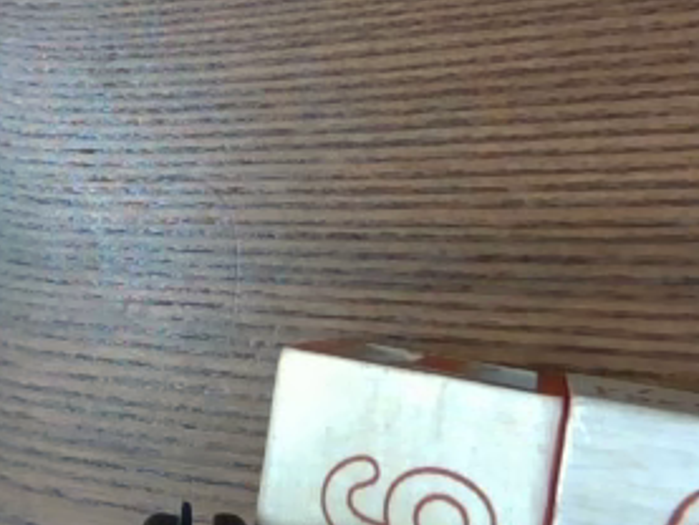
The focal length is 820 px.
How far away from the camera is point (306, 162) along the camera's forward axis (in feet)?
0.40

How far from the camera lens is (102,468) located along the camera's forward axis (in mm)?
128

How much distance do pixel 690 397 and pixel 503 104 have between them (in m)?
0.04

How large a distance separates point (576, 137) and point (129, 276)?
69 mm

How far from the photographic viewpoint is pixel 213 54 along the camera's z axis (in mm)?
127

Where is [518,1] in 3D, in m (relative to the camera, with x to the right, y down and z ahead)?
(0.022, -0.036, 0.117)

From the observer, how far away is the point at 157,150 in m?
0.13

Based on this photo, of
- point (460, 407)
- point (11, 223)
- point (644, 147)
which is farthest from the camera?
point (11, 223)

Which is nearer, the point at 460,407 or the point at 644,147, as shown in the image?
the point at 460,407

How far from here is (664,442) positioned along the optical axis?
0.08 m

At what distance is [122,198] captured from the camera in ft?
0.43

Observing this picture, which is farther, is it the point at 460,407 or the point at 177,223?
the point at 177,223

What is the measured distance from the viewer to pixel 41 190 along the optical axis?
5.26 inches

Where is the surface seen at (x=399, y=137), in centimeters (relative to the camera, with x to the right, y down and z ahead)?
(0.7, -1.8, 12.0)

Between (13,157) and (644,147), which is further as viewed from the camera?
(13,157)

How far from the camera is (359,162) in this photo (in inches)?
4.77

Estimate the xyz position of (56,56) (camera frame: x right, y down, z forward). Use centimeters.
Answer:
(-5.0, -3.6, 13.4)

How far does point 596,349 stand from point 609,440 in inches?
1.20

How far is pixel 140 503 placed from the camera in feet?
0.42

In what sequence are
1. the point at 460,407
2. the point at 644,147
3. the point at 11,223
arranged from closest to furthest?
the point at 460,407 < the point at 644,147 < the point at 11,223

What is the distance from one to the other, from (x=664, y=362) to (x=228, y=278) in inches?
2.35

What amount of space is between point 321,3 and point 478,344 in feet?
0.18
